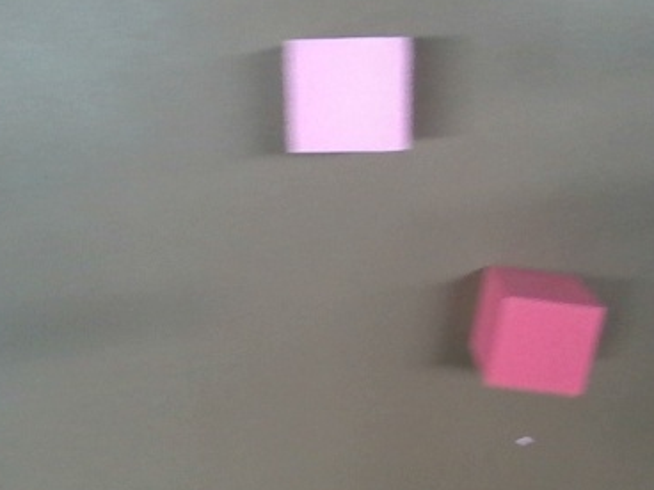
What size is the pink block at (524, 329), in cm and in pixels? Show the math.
True size ≈ 8.0 cm
Opposite edges: (475, 321), (598, 342)
Size in the image = √((598 − 475)² + (342 − 321)²) = 125 px
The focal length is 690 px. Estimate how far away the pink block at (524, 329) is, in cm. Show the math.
Distance = focal length × true size / size in the image = 690 × 8.0 / 125 = 44.2 cm
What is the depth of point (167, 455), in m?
0.505
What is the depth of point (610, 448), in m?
0.513
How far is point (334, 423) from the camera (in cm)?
50.0
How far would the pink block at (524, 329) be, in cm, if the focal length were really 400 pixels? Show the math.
Distance = focal length × true size / size in the image = 400 × 8.0 / 125 = 25.6 cm
